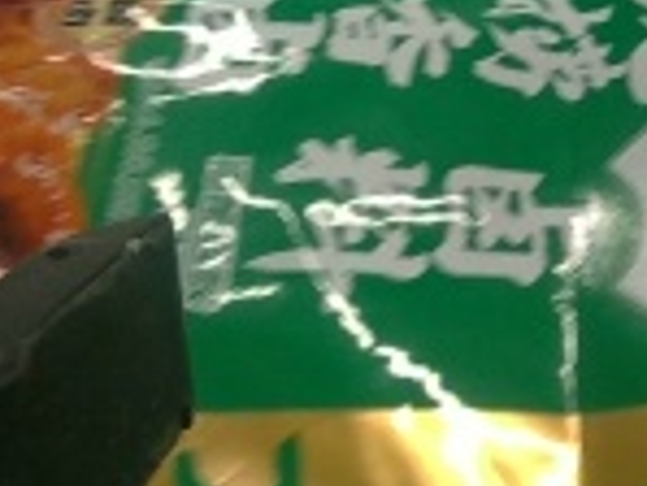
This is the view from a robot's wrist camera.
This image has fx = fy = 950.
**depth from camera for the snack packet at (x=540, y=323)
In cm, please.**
Close to 13.6 cm.

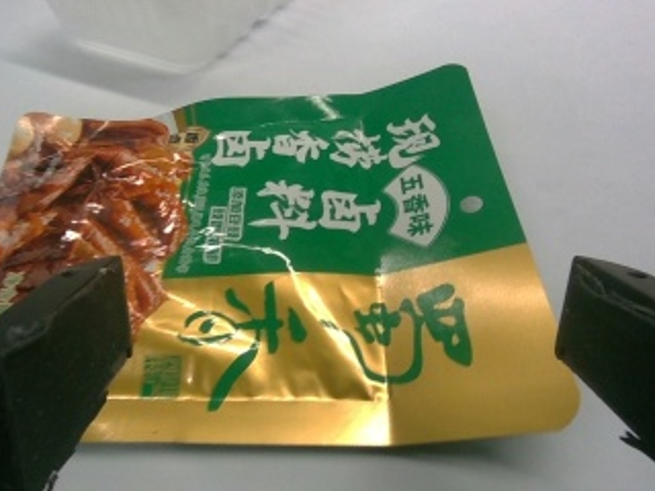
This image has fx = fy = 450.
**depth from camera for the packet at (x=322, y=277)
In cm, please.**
Close to 16.6 cm.

